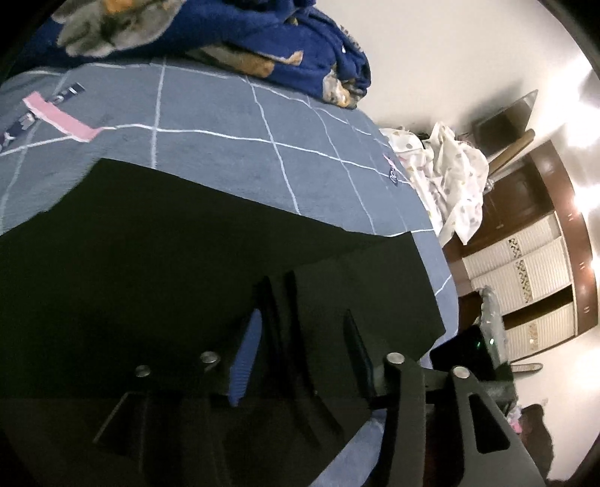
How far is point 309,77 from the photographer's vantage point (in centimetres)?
30.3

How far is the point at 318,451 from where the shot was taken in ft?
0.374

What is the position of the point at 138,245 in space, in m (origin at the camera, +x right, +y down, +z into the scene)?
(-0.086, -0.004, 0.101)

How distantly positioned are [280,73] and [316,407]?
395 millimetres

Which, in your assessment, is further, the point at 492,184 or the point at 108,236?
the point at 492,184

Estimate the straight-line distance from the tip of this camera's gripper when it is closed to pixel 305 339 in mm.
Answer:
25

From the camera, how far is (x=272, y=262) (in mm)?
160

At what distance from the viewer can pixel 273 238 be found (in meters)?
0.167

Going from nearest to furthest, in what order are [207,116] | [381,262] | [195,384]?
[195,384], [207,116], [381,262]

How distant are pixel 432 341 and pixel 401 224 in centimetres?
20.7

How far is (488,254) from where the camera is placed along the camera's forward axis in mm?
3001

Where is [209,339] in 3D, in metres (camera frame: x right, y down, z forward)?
(-0.050, 0.047, 0.114)

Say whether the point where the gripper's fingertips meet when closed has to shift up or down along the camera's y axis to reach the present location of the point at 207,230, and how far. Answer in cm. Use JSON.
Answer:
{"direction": "up", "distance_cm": 4.9}

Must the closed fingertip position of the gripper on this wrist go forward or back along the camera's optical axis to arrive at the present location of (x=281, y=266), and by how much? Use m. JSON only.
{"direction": "forward", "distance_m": 0.034}

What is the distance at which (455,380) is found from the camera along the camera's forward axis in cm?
5.9

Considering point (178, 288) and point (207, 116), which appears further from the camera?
point (207, 116)

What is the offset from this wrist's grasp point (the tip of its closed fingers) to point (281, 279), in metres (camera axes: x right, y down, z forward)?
(-0.013, -0.017, 0.026)

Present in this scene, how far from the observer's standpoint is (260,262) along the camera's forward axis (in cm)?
15.4

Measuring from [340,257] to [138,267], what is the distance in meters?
0.157

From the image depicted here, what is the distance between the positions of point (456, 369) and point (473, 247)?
4.333 m

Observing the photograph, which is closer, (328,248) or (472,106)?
(328,248)

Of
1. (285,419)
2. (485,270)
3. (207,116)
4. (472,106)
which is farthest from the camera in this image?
(485,270)

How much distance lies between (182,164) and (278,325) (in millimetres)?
137

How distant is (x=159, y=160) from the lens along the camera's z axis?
0.138 metres

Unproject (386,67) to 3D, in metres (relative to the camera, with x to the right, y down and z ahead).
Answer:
(0.264, -0.574, 0.499)

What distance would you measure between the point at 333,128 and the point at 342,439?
1.373 ft

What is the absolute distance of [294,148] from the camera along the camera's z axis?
25.1 centimetres
